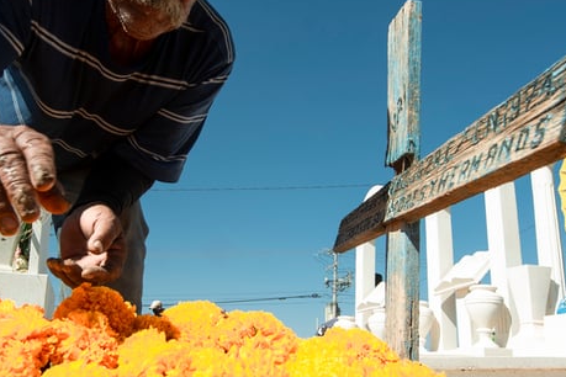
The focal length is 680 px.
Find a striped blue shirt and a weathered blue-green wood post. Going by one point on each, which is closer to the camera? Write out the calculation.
Striped blue shirt: at (70, 62), depth ≈ 116.8 cm
Weathered blue-green wood post: at (401, 162), depth ≈ 140.8 cm
Depths: 116.8 < 140.8
Closer to the camera: striped blue shirt
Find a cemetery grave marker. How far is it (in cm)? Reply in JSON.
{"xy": [460, 159], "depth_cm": 113.0}
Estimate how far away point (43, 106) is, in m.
1.21
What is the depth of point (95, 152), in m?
1.34
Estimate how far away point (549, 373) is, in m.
2.95
